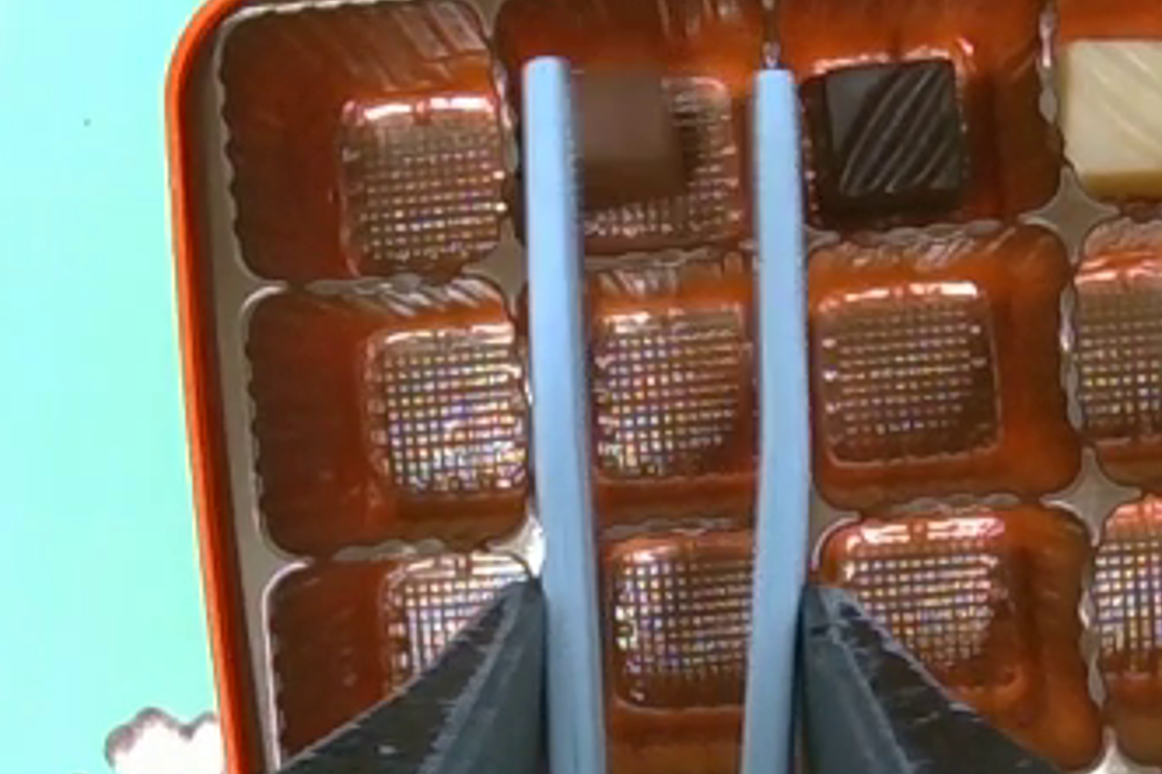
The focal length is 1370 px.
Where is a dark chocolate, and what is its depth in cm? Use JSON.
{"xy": [883, 117], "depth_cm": 21.3}
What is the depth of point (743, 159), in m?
0.22
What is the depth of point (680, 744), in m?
0.22
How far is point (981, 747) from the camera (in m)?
0.10
